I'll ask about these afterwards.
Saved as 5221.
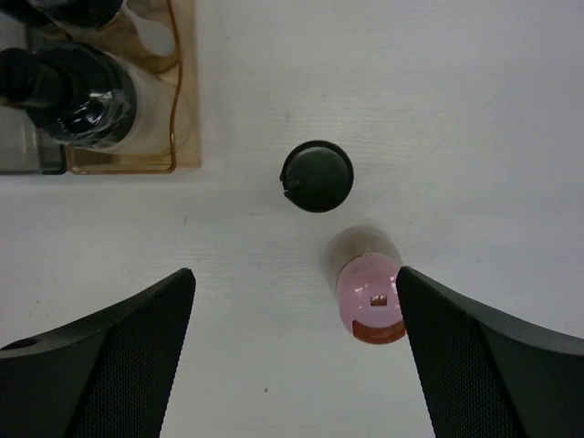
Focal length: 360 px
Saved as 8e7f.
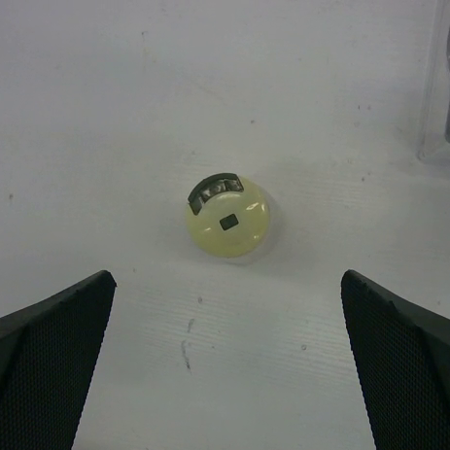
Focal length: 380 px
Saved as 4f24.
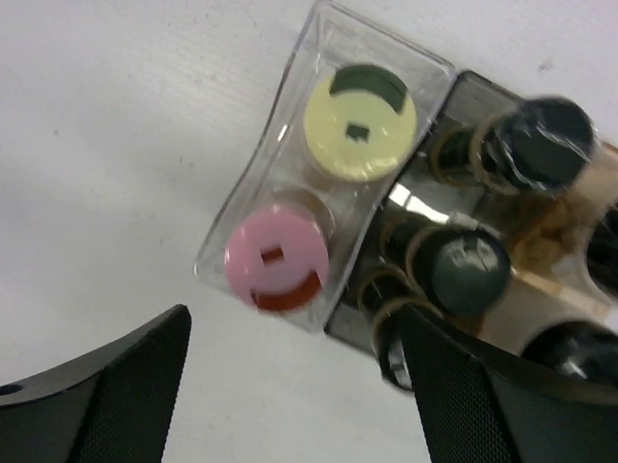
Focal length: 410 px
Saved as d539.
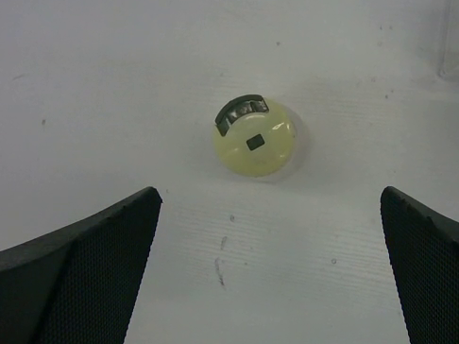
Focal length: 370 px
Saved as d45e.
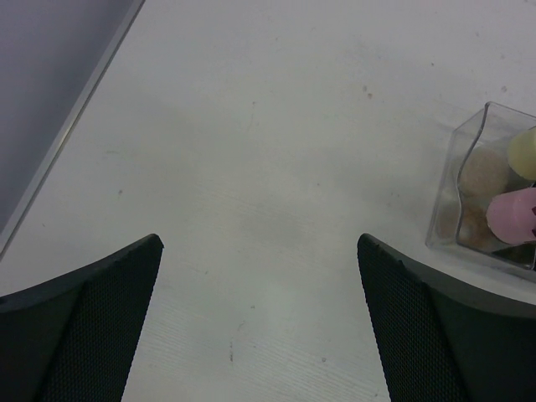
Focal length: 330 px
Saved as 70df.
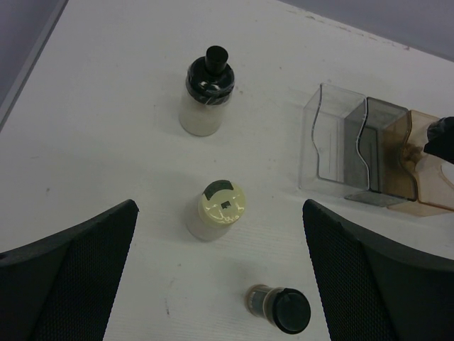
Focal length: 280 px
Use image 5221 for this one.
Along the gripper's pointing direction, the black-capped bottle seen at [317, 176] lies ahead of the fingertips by 6.8 cm.
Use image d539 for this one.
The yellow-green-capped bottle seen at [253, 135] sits 6.7 cm from the gripper's fingertips.
